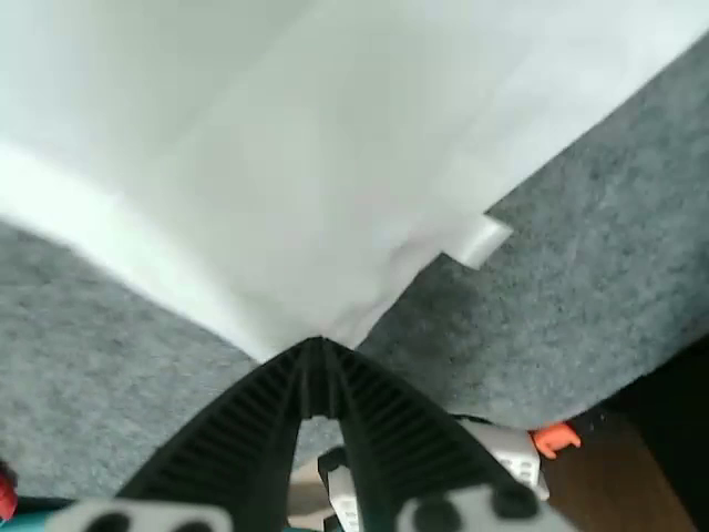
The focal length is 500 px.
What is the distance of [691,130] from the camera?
0.148m

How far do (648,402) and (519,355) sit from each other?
0.072 m

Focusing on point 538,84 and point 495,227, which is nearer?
point 538,84

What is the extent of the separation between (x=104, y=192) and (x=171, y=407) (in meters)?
0.100

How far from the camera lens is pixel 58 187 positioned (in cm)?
14.2

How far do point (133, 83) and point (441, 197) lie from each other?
88 mm

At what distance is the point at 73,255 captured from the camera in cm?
15.7

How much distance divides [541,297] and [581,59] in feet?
0.277

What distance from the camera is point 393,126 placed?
13.4cm

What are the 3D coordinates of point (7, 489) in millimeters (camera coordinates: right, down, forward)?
(-154, 99, 222)

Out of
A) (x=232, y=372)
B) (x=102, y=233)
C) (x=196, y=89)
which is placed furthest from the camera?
(x=232, y=372)

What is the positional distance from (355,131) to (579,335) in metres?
0.124

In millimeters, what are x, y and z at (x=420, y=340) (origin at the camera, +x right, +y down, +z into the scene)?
(26, 28, 191)

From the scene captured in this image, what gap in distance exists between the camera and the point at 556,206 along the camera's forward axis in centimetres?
16.3

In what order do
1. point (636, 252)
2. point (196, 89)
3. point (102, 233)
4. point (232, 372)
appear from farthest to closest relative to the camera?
point (232, 372), point (636, 252), point (102, 233), point (196, 89)

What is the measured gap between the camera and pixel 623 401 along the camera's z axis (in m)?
0.223

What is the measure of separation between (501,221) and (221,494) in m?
0.120

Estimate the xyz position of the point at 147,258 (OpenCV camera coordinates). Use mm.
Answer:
(-65, -3, 158)

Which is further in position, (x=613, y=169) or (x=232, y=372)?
(x=232, y=372)

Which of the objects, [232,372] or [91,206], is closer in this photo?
[91,206]

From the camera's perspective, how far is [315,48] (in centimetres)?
12.6

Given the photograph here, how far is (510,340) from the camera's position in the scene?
19.4 cm

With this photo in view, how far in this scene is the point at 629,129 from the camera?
5.78 inches
